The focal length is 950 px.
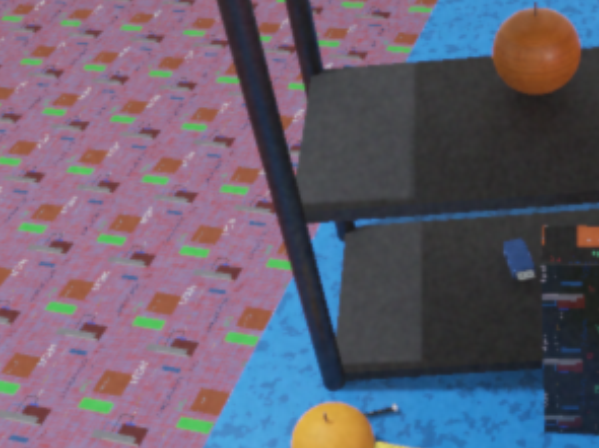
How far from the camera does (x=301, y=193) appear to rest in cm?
66.0

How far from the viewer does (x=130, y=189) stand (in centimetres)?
235.4

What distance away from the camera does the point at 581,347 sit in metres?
0.62

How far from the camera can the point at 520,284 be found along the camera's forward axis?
792mm

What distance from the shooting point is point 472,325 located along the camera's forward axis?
77.0 cm

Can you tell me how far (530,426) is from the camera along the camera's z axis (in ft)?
2.30

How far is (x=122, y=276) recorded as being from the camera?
2.13 m

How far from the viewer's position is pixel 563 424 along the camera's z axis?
68.2 cm
